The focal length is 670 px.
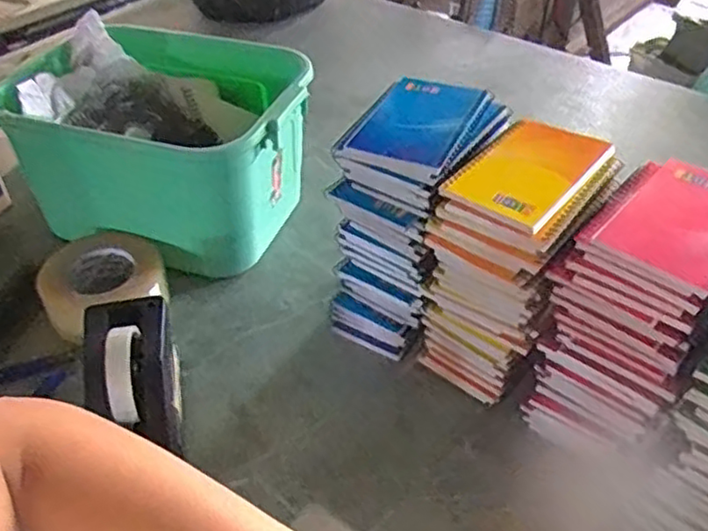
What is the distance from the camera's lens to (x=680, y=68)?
7.047ft

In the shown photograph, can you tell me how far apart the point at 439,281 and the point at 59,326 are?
44.4 centimetres

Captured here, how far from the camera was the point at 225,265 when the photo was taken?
79.9 centimetres

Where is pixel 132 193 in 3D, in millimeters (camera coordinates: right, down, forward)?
(-254, -82, 757)

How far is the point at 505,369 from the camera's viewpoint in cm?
62.7

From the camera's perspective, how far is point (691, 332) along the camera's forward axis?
465mm

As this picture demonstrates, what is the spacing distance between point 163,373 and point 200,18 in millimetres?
1096

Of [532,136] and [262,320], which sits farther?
[262,320]

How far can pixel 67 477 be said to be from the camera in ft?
0.948

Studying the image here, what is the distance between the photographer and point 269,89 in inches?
33.43

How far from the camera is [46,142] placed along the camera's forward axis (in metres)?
0.719

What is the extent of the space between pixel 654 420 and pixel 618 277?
0.412 feet

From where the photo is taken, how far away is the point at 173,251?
0.777 m

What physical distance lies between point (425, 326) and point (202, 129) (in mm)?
403

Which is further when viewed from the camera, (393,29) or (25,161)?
(393,29)

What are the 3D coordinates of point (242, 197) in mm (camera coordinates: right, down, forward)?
(-124, -76, 741)

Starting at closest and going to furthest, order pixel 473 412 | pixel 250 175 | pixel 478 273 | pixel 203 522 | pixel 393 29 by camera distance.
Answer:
pixel 203 522 → pixel 478 273 → pixel 473 412 → pixel 250 175 → pixel 393 29

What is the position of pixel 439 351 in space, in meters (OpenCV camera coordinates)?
(0.082, 0.084, 0.665)

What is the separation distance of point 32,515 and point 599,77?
1.120m

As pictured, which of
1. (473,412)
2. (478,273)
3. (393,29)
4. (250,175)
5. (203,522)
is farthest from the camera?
(393,29)

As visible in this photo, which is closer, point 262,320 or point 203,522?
point 203,522

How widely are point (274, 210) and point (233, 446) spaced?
1.000 ft

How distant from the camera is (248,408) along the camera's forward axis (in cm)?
65.6
